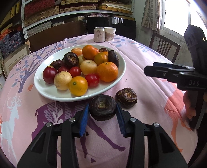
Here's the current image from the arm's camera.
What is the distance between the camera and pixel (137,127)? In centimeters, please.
about 6.3 centimeters
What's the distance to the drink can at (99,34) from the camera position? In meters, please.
about 0.376 meters
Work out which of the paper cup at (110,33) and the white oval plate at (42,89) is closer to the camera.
the white oval plate
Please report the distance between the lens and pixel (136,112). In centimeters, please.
about 13.7 centimeters
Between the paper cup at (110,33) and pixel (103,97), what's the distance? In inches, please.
about 16.5 inches
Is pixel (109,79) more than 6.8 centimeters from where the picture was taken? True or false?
true
